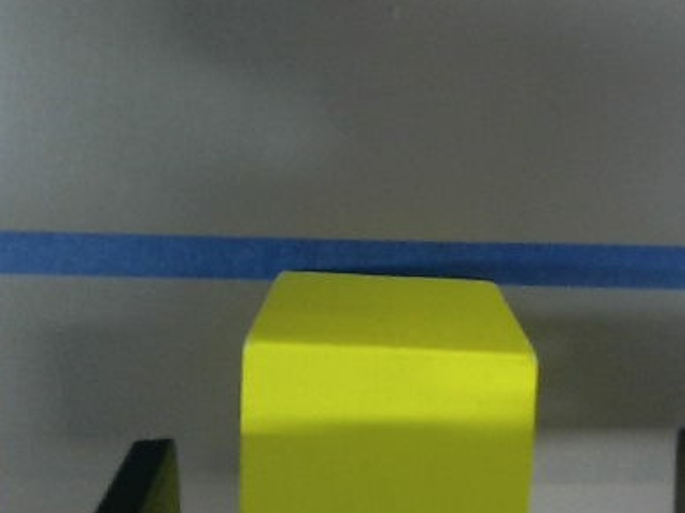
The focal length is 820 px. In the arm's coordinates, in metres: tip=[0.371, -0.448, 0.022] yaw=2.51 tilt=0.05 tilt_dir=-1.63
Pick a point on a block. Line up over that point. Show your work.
Block: at (391, 386)
Where the gripper would land: (421, 453)
Error right in the image ≈ -0.006 m
Error up in the image ≈ 0.023 m
Image right, in the arm's axes = (cos(yaw), sin(yaw)) = (cos(2.51), sin(2.51)) = (-0.807, 0.590)
Image up, in the arm's axes = (-sin(yaw), cos(yaw)) = (-0.590, -0.807)
Move = error right · image right + error up · image up = -0.006 · (-0.807, 0.590) + 0.023 · (-0.590, -0.807) = (-0.009, -0.022) m
Target = tip + move = (0.371, -0.448) + (-0.009, -0.022) = (0.362, -0.470) m
Length of the move = √((-0.009)² + (-0.022)²) = 0.024 m
Lined up before the move (within 0.02 m)? 0.024 ≥ 0.02, so no
